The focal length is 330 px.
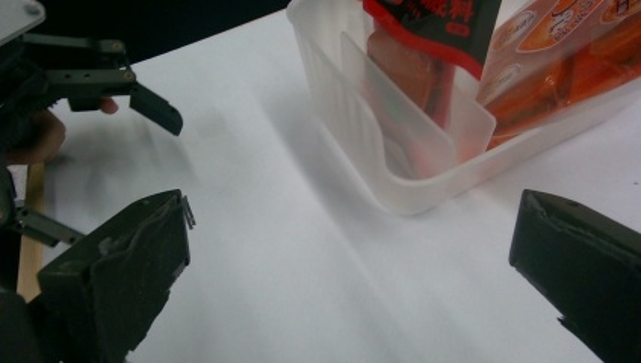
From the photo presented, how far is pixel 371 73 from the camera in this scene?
0.217m

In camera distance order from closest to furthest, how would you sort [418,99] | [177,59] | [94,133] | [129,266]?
[129,266] → [418,99] → [94,133] → [177,59]

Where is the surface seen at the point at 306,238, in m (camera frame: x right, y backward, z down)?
(-0.008, -0.214, 0.036)

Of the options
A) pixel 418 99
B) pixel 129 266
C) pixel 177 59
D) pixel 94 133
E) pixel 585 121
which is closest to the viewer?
pixel 129 266

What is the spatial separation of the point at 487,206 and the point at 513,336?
0.078 meters

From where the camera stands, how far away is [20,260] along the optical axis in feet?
0.758

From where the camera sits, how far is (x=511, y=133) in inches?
7.63

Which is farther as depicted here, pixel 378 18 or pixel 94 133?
pixel 94 133

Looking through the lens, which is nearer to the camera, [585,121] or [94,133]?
[585,121]

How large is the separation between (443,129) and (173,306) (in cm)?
19.4

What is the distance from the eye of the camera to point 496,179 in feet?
0.731

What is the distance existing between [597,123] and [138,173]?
349mm

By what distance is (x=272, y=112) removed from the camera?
28.6cm

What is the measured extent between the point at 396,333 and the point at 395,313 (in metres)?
0.010

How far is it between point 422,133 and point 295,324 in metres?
0.131

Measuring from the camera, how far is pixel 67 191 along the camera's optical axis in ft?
0.856

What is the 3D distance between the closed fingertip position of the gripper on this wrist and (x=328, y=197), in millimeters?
117

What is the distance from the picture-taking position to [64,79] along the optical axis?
0.204m

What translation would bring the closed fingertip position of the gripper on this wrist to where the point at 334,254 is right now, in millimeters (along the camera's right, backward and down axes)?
(1, -93, 37)

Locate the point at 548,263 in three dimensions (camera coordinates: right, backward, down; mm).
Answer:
(52, -74, 19)

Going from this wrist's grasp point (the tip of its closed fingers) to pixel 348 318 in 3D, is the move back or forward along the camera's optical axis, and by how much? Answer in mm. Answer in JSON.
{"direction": "forward", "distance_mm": 71}

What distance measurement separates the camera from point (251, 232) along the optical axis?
0.221 meters

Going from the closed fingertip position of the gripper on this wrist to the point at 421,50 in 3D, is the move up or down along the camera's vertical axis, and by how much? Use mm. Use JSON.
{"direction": "up", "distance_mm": 78}

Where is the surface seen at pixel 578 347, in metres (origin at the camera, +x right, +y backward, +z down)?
(0.130, -0.164, 0.083)

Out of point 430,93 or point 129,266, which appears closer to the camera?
point 129,266

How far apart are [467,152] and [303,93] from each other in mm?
159

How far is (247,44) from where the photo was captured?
354 mm
